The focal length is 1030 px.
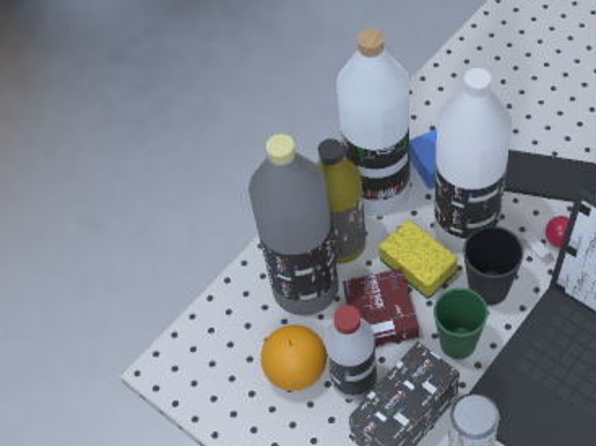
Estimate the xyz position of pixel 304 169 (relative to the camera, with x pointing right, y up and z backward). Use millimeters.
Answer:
(8, 59, -1138)

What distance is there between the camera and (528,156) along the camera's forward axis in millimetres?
1438

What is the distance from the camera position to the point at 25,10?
284.6 centimetres

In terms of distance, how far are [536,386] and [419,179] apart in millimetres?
348

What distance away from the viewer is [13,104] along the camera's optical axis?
8.754 feet

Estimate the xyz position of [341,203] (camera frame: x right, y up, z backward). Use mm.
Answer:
(54, 24, -1263)

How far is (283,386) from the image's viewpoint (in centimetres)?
125.5

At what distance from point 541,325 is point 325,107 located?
1.366m

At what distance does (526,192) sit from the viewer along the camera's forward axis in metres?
1.408

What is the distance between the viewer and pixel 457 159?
120.2 centimetres

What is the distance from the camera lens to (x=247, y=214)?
2422mm

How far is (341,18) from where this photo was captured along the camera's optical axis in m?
2.729

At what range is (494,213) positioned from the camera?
1.308 metres

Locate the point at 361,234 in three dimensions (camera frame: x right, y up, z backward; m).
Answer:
(0.083, -0.015, -1.350)
